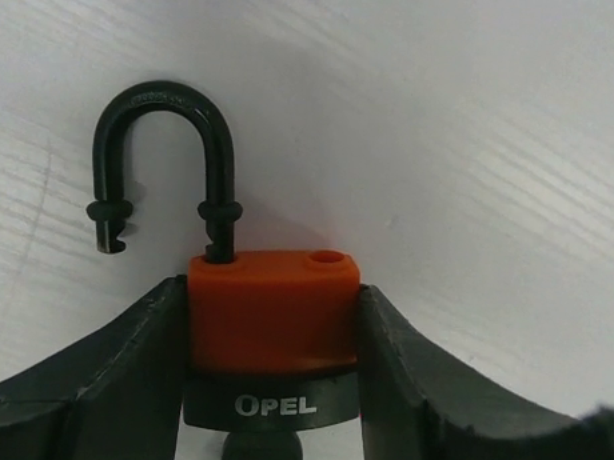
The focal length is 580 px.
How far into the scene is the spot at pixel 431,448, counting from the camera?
approx. 0.063 m
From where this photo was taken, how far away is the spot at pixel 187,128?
approx. 0.136 m
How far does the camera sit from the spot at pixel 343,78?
approx. 0.138 m
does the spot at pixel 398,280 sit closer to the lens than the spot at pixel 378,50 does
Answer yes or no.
no
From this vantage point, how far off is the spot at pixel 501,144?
approx. 0.152 m
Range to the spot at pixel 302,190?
approx. 0.147 m
